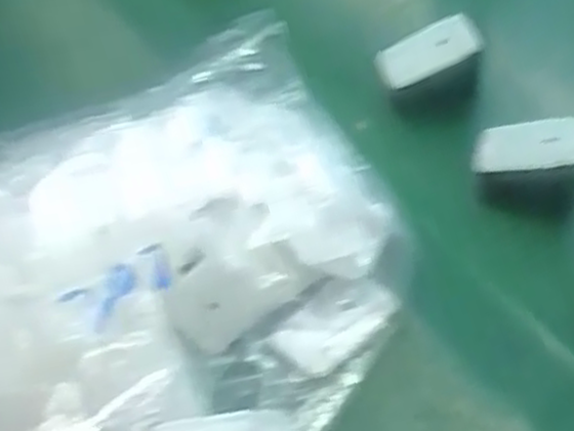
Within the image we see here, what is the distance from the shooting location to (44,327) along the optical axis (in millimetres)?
395

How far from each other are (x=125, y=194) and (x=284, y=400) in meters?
0.147

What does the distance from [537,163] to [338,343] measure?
16.9 centimetres

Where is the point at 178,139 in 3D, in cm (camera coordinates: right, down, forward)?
(-6.2, -4.2, 47.0)

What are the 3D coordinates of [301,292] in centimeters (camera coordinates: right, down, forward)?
(0.9, 4.4, 43.8)

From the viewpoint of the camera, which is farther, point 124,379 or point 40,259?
point 40,259

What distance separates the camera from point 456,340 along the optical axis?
1.367ft

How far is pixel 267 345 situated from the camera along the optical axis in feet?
1.410

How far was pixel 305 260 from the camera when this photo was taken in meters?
0.441

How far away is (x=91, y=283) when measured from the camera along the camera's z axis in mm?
397

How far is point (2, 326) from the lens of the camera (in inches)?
15.97

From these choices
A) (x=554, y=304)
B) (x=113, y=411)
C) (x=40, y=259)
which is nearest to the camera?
(x=113, y=411)

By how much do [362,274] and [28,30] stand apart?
50.1 centimetres

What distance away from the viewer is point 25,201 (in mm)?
453

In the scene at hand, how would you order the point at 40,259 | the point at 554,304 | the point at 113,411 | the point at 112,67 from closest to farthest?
1. the point at 113,411
2. the point at 40,259
3. the point at 554,304
4. the point at 112,67

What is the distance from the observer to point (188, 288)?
1.435 feet

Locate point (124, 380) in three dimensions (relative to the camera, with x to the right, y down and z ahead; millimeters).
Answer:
(-79, 81, 383)

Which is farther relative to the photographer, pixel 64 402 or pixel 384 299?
pixel 384 299

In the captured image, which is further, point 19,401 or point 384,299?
point 384,299

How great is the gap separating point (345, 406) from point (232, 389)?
0.063 metres

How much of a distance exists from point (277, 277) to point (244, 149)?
0.079m

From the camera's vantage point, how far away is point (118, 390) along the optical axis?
0.381 metres

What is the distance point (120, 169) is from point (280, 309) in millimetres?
121
